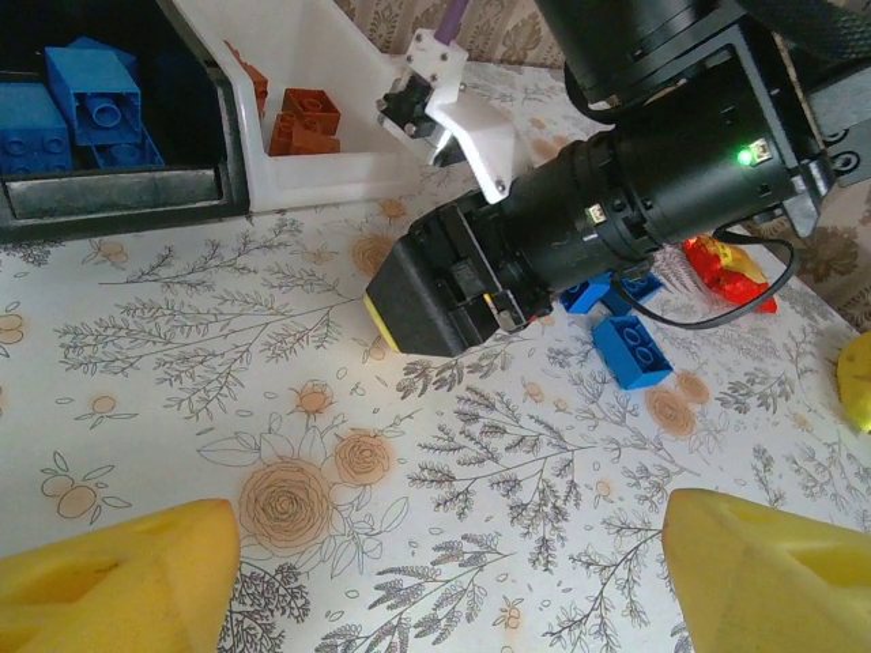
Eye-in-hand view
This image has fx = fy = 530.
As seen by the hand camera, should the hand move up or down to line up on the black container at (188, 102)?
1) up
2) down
1)
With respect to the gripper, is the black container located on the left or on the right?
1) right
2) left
2)
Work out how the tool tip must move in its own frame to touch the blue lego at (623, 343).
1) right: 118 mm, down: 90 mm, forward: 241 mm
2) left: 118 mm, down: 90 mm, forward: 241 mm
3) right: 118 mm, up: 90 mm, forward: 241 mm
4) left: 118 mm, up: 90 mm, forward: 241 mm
1)
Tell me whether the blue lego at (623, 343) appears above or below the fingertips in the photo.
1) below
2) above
2)
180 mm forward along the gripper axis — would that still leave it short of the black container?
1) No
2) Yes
2)
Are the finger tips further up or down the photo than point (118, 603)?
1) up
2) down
1)
